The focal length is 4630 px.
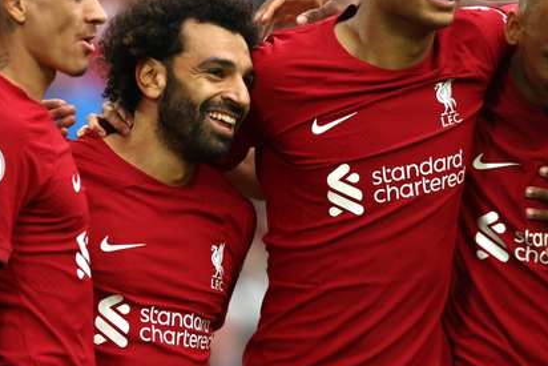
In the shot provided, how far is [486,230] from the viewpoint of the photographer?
52.0ft

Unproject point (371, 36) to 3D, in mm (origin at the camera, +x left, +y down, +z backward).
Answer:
(-331, -495, -15681)

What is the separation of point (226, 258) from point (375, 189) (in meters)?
0.55

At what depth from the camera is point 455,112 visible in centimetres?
1567

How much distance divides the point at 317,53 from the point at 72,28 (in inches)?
55.9

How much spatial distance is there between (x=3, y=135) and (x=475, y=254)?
2.53 m

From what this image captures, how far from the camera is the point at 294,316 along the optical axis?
15662mm

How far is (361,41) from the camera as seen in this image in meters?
15.7

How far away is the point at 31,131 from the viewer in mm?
14089

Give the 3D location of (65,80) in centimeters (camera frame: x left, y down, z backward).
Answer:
(126, -62, -2818)

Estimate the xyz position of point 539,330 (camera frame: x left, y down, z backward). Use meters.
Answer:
(-0.90, 0.50, -15.76)

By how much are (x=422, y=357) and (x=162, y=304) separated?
107 cm

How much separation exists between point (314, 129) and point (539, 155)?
811mm

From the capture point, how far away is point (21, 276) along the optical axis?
14.1 metres

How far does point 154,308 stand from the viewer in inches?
593

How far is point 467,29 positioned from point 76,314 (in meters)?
2.27

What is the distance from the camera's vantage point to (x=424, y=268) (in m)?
15.6

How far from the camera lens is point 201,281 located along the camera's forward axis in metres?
15.2
